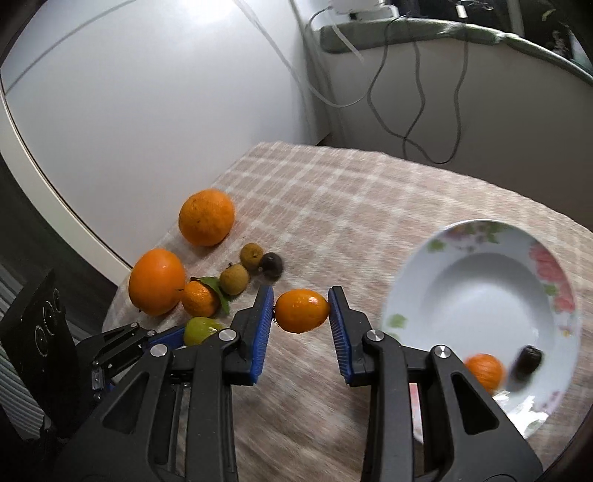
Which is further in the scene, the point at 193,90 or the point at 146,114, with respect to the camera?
the point at 193,90

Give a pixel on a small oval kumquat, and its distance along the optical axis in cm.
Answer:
[302,310], 10.9 cm

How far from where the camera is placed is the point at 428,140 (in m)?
0.450

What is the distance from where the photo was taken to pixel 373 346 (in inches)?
2.78

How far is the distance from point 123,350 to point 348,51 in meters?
0.631

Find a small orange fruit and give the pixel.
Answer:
(484, 370)

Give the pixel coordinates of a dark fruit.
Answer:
(526, 362)

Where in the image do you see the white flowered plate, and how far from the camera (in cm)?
[481, 297], 13.2 cm

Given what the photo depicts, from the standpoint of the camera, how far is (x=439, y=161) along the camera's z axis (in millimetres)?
477

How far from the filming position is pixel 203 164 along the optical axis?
1.224 feet

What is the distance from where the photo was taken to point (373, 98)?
0.455 metres

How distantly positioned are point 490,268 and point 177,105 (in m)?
0.456

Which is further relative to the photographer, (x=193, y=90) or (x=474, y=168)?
(x=474, y=168)

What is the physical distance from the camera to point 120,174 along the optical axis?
26.0 cm

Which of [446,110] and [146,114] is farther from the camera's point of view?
[446,110]

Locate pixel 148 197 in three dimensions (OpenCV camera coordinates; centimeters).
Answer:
(-24.3, -6.0, 31.0)

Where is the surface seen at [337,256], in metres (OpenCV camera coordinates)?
(0.036, 0.021, 0.208)

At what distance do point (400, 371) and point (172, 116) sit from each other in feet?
1.339

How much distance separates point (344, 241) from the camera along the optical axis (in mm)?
217

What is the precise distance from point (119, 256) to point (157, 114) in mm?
238

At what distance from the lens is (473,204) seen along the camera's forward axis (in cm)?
19.2
